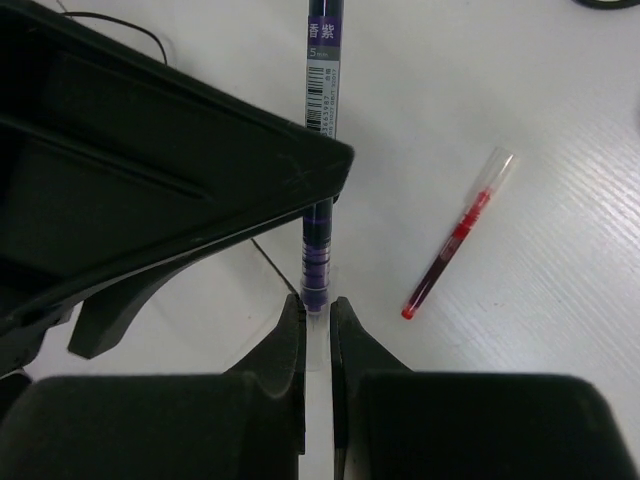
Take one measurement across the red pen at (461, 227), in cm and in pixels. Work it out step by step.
Actual span: about 13.9 cm
Opposite edges: (407, 318), (507, 151)
Span in pixels = sqrt((507 - 407)^2 + (318 - 151)^2) = 195 px
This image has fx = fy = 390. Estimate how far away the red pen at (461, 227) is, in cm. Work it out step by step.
Distance from the camera = focal length * actual span / span in pixels = 390 * 13.9 / 195 = 27.8 cm
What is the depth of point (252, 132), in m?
0.092
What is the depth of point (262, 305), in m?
0.374
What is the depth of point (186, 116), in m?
0.091
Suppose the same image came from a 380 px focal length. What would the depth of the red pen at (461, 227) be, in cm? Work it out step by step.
Distance from the camera = focal length * actual span / span in pixels = 380 * 13.9 / 195 = 27.1 cm
